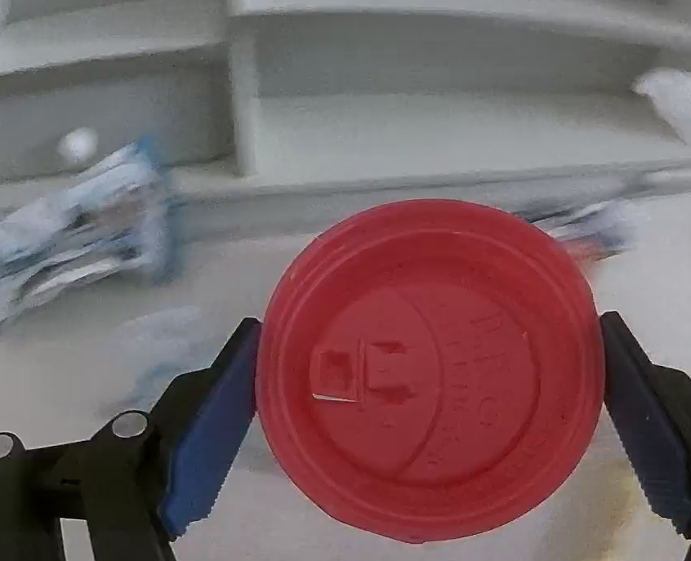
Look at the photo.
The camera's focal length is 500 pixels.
depth to point (432, 500):
0.10 m
point-to-point distance point (675, 287)–point (432, 500):
0.26 m
camera range to point (153, 295):
0.27 m
point (675, 287) camera range:
0.28 m
point (410, 411) depth value:
0.11 m
straight-line distance point (553, 162) to point (153, 295):
0.32 m
